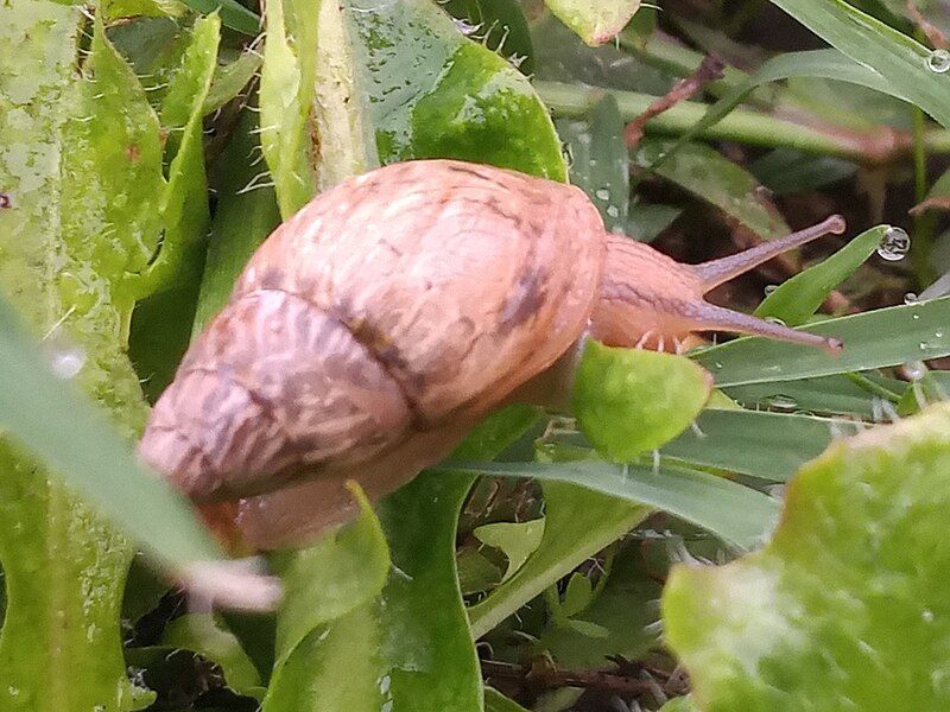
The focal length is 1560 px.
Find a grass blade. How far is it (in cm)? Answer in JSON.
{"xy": [659, 494], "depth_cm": 12.9}
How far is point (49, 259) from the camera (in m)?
0.140
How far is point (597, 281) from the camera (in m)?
0.147
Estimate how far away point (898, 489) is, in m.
0.111
